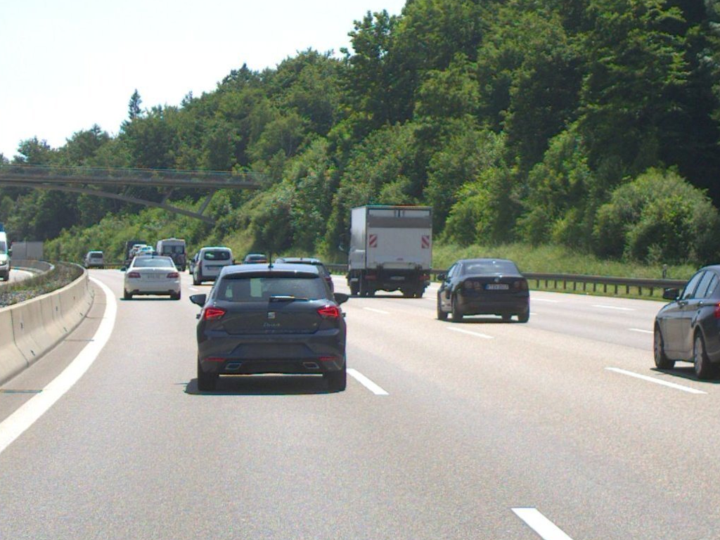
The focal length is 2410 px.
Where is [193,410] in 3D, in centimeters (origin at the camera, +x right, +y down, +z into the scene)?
(-165, 138, 2387)

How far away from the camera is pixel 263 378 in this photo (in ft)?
84.8

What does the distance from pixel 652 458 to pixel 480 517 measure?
4.49 m

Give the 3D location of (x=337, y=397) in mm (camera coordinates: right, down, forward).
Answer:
(-243, 1349, 25664)

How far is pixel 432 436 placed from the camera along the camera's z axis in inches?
802

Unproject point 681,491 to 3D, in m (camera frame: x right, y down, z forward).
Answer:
(2.08, 1.43, 15.72)

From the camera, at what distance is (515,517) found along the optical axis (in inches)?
558

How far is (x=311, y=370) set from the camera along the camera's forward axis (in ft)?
83.9

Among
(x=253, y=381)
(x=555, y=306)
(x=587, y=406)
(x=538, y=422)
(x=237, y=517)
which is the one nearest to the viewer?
(x=237, y=517)

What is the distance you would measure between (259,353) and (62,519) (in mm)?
11431

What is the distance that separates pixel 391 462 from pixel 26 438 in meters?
3.53

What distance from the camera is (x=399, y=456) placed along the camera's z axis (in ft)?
60.6

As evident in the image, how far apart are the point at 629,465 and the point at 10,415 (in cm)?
727

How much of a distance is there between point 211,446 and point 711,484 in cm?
455

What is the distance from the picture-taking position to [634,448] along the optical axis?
63.4 ft

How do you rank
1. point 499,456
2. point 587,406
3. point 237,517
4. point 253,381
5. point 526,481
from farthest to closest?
point 253,381 > point 587,406 > point 499,456 > point 526,481 > point 237,517

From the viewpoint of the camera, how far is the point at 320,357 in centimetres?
2511

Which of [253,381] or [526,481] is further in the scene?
[253,381]

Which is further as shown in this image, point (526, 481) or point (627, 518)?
point (526, 481)

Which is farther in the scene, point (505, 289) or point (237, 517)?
point (505, 289)

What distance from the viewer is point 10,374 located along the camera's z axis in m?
27.1

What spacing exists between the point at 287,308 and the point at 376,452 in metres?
6.84

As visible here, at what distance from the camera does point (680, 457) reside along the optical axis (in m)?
18.3
